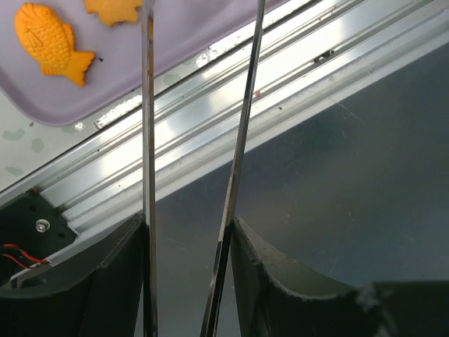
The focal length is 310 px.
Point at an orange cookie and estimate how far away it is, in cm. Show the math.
Location: (115, 0)
Opposite edges: (84, 4), (142, 4)
Size in the image = 142 − 84 = 58 px
True size ≈ 4.0 cm
Distance = focal length × true size / size in the image = 310 × 4.0 / 58 = 21.4 cm
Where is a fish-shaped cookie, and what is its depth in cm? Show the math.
Location: (46, 37)
Opposite edges: (37, 59), (71, 29)
Size in the image = √((71 − 37)² + (59 − 29)²) = 45 px
True size ≈ 3.4 cm
Distance = focal length × true size / size in the image = 310 × 3.4 / 45 = 23.4 cm
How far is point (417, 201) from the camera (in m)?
0.346
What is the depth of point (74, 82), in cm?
23.7
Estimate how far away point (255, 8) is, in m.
0.234
